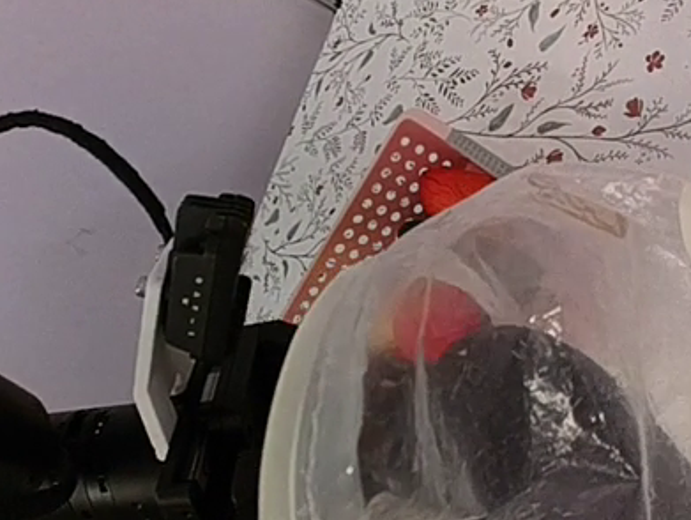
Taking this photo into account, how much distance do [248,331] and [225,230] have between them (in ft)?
0.282

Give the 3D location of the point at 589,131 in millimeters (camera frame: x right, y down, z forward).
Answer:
(182, -96, 418)

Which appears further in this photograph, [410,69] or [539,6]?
[410,69]

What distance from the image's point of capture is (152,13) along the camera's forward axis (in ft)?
2.363

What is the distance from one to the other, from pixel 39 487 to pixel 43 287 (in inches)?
23.13

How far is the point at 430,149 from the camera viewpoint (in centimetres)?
46.0

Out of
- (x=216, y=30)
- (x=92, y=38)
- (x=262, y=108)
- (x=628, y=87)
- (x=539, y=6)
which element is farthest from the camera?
(x=262, y=108)

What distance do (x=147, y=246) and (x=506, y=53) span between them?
20.49 inches

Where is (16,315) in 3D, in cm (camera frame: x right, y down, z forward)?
(-42.7, 6.9, 70.2)

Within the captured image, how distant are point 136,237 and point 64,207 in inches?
4.22

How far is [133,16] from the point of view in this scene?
27.89 inches

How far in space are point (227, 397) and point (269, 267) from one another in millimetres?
513

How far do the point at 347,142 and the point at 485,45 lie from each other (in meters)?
0.203

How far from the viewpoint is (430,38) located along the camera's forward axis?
1.980 feet

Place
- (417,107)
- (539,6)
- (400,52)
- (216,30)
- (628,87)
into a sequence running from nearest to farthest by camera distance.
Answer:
1. (628,87)
2. (539,6)
3. (417,107)
4. (400,52)
5. (216,30)

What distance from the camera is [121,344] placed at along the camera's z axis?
787 mm

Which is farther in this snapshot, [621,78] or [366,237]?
[366,237]

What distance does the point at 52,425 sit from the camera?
0.215 meters

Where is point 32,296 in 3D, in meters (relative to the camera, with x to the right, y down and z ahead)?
(-0.405, 0.044, 0.710)

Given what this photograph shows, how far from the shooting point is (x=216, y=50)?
30.59 inches

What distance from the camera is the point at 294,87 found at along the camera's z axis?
84.5cm

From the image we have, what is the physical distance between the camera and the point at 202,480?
19.7 cm

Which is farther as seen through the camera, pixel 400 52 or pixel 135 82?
pixel 135 82
